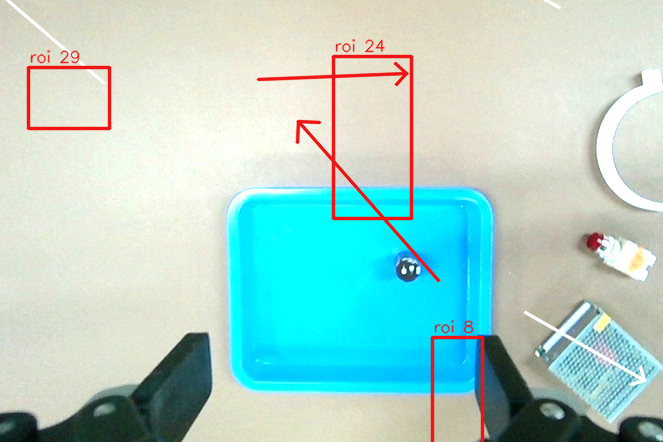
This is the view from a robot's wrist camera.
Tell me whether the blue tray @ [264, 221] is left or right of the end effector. From what I can see, left.
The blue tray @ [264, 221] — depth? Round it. About 23in from the camera.
